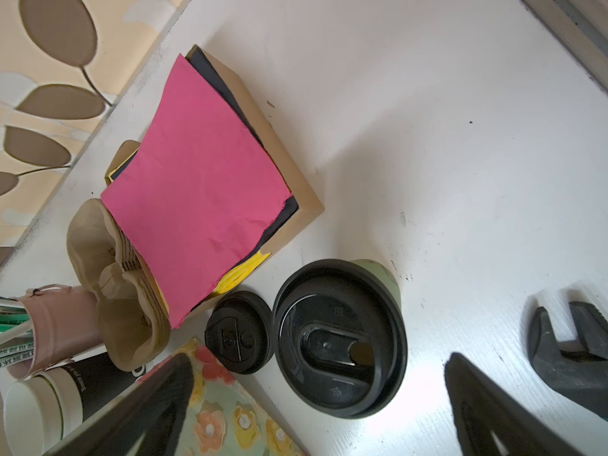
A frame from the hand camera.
Question: If a sonar at the camera pinged, whose echo would come back first, the brown cup carrier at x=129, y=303 or the lid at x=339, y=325?
Answer: the lid

Question: If the lid and the brown cup carrier exchange spots in this image, where does the brown cup carrier sit relative to the lid, right or left?
Answer: right

Question: Suppose the lid is centered in the frame; which way should the camera turn to center the brown cup carrier instead, left or right?
Answer: left

Question: With a depth crop keeping only points farther than some threshold, which of the lid or the brown cup carrier could be kept while the other is removed?
Answer: the brown cup carrier

